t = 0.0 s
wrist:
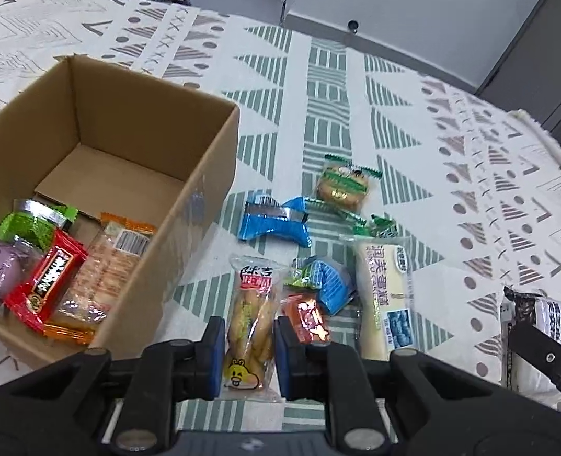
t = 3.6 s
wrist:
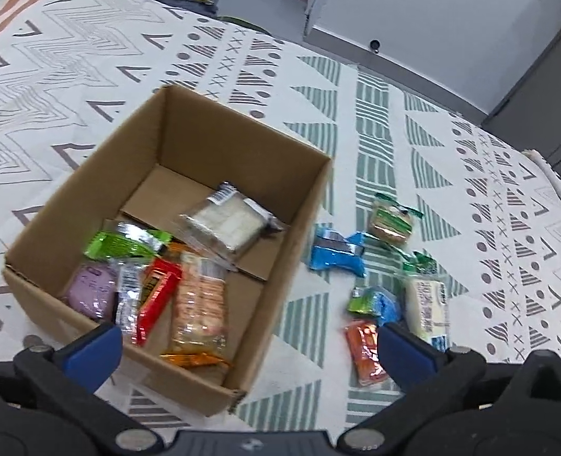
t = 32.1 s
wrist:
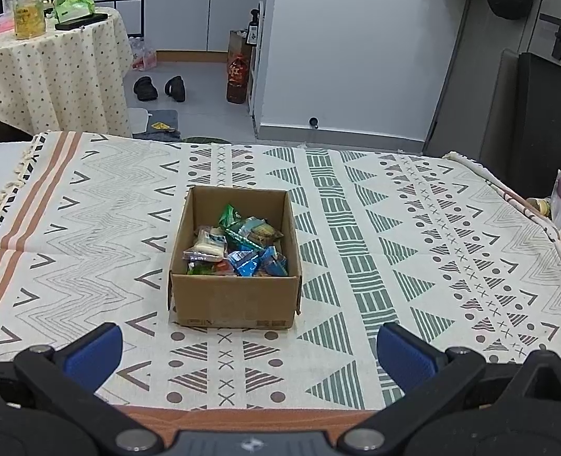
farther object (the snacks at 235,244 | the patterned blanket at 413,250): The patterned blanket
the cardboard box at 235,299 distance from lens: 45.3 cm
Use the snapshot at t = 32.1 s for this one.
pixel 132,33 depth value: 285.7 cm
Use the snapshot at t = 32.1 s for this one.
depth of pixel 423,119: 192.8 cm
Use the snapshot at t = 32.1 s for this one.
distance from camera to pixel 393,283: 60.6 cm
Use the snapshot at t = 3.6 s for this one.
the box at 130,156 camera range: 29.4 cm
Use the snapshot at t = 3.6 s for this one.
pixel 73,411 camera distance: 6.2 cm
